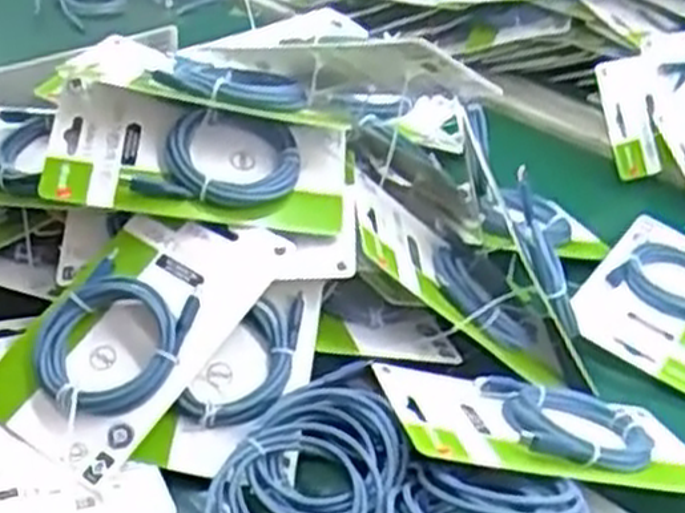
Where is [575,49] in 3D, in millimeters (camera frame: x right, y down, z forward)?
(223, -200, 1038)

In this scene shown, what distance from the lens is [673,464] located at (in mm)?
579

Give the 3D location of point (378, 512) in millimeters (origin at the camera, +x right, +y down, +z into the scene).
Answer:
(18, 131, 520)

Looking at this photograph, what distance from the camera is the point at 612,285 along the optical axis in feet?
2.434

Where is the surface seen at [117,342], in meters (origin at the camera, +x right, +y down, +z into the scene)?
(-0.126, 0.048, 0.556)

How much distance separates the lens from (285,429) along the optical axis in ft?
1.800

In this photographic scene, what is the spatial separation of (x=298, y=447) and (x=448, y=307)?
0.138 m

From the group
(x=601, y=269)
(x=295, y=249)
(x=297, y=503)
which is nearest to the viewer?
(x=297, y=503)

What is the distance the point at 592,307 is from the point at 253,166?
258mm

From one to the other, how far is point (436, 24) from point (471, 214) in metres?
0.400

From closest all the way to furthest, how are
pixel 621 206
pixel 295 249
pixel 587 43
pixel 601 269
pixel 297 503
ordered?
pixel 297 503 → pixel 295 249 → pixel 601 269 → pixel 621 206 → pixel 587 43

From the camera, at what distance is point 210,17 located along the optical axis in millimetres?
1261

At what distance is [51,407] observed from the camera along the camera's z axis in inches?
20.81

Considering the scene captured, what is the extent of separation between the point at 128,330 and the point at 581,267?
36.3 cm

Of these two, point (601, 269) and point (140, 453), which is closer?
point (140, 453)

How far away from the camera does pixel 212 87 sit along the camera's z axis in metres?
0.612

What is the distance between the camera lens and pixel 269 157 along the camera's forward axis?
0.613m

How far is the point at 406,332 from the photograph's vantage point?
2.124 feet

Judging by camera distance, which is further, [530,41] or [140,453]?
[530,41]

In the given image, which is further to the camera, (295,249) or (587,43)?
(587,43)

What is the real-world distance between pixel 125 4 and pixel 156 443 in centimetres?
83.6

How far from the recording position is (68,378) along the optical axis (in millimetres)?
541

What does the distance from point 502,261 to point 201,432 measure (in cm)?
30.2
